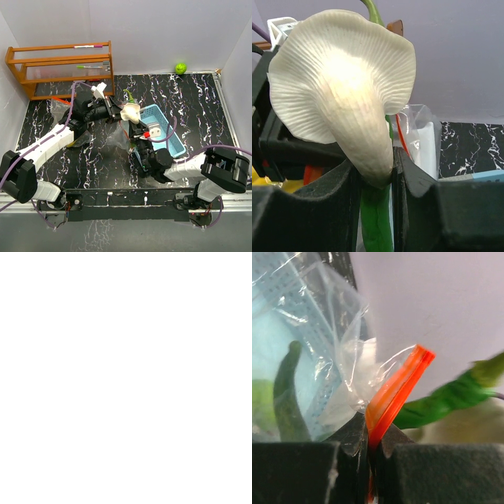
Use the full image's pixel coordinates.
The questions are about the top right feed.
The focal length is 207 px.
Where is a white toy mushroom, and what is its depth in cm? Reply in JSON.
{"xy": [345, 89], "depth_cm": 9.0}
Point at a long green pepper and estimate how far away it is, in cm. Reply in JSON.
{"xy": [376, 223], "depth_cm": 12.5}
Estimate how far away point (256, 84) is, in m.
0.136
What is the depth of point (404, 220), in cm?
8.0
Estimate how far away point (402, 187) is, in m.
0.085
